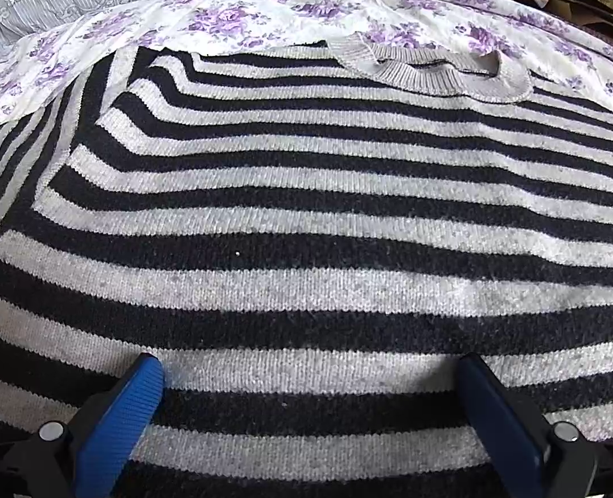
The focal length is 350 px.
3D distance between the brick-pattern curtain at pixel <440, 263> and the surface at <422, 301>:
Brick-pattern curtain not visible.
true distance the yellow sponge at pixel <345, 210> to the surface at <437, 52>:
Not visible.
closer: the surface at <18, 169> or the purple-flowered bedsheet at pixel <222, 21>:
The surface at <18, 169>.
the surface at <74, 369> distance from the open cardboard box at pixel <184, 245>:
Open cardboard box not visible.
